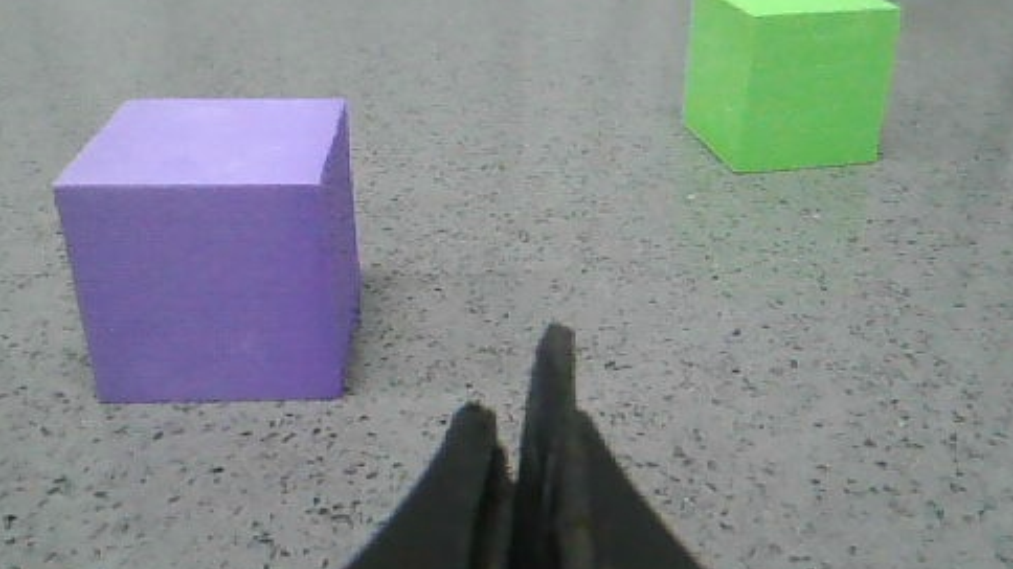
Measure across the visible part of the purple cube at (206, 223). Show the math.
True span ≈ 8.2 cm
Edges: (204, 98), (210, 397)
Span in the image = √((210 − 204)² + (397 − 98)²) = 299 px
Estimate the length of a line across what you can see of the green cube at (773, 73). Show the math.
True span ≈ 8.0 cm
Edges: (687, 73), (890, 73)
Span in the image = 890 − 687 = 203 px
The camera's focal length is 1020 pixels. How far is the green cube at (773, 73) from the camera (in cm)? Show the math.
Depth = focal length × true span ÷ span in the image = 1020 × 8.0 ÷ 203 = 40.2 cm
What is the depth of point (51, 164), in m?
0.397
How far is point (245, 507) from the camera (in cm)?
22.4
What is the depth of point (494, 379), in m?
0.269
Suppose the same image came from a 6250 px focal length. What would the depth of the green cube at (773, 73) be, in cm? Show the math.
Depth = focal length × true span ÷ span in the image = 6250 × 8.0 ÷ 203 = 246.3 cm
